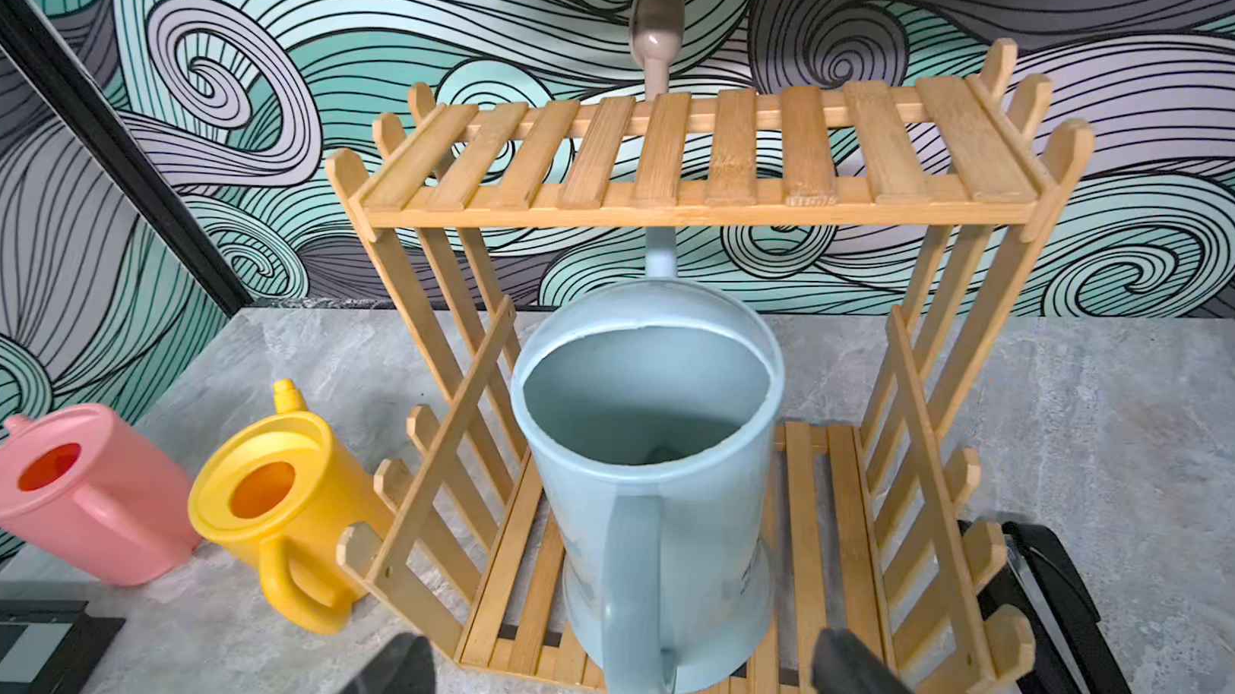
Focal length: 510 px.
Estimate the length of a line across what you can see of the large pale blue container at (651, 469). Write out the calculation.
Physical size ≈ 23.2 cm
Opposite edges: (621, 283), (725, 677)
Size in the image = √((725 - 621)² + (677 - 283)²) = 407 px
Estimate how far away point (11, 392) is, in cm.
50.7
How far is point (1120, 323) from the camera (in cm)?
50.0
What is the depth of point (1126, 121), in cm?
41.0
